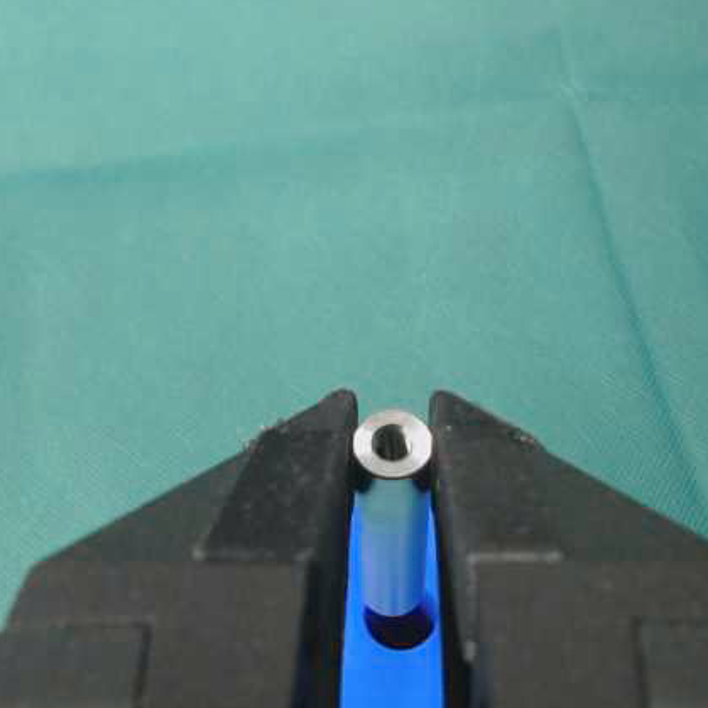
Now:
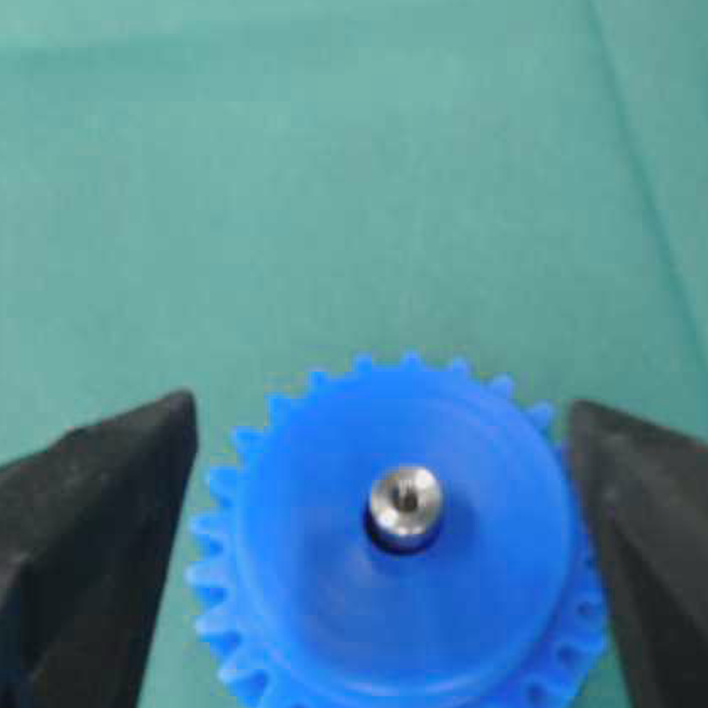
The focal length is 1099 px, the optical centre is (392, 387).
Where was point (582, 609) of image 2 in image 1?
hidden
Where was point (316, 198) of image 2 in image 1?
[326, 305]
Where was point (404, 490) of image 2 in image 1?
moved
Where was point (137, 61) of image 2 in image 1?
[161, 178]
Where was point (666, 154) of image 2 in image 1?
[646, 265]
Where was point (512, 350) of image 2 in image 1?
hidden
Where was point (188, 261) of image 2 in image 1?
[207, 363]
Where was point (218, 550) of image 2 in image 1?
hidden
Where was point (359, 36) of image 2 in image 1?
[364, 156]
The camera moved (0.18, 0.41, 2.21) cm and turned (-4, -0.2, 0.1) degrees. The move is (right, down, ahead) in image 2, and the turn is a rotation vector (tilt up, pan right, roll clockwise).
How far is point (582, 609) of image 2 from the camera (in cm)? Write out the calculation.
In image 1: hidden, so can't triangulate
Depth by eye ≈ 19.9 cm
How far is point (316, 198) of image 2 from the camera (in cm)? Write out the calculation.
In image 1: (326, 305)
Lens distortion: small
With the camera's turn undone = (326, 305) rotated by (4, 0.2, -0.1) degrees = (329, 227)
Parallax in y = 227 - 198 = 29 px
Pixels from centre = 227 - 387 = -160 px
Depth = (focal length * move down - pixels from centre * move ahead) / parallax = (1099 * 0.41 - (-160) * 2.21) / 29 = (450.59 - (-353.6)) / 29 = 804.19 / 29 = 27.7 cm
